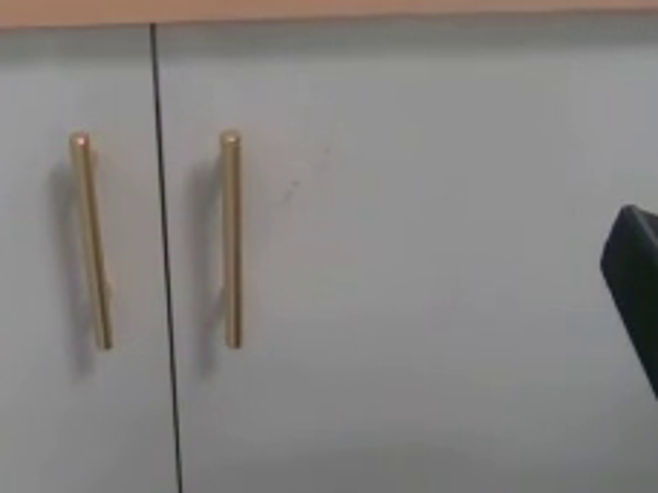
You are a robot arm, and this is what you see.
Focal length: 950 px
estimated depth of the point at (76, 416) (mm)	623
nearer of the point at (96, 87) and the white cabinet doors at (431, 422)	point at (96, 87)
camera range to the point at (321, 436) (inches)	26.1
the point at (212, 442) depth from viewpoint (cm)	65.3
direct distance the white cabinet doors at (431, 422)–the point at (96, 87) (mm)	334
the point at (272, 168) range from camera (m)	0.530
